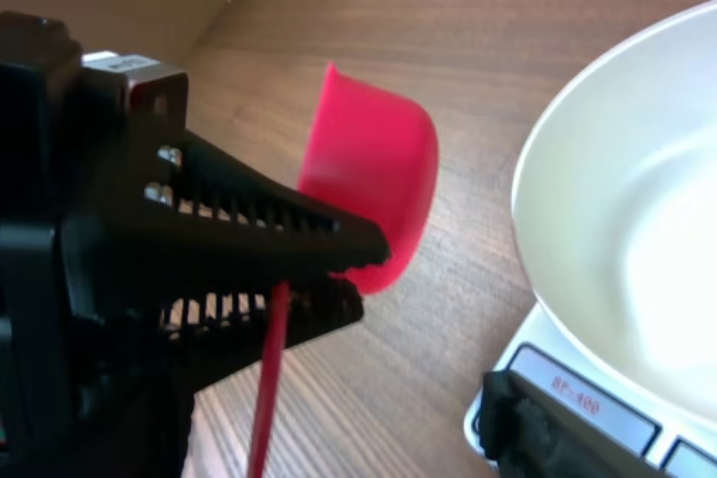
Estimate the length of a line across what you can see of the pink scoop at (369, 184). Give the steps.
True size ≈ 4.5 cm
Opposite edges: (303, 167), (431, 200)
Apparent size = √((431 - 303)² + (200 - 167)²) = 132 px
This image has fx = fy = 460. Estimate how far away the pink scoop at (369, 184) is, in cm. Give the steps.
Depth = focal length · true size / apparent size = 460 · 4.5 / 132 = 15.7 cm
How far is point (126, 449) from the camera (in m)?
0.073
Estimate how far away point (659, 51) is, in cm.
19.3
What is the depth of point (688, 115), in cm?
20.7
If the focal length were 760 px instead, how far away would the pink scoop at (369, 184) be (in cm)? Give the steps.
Depth = focal length · true size / apparent size = 760 · 4.5 / 132 = 25.9 cm
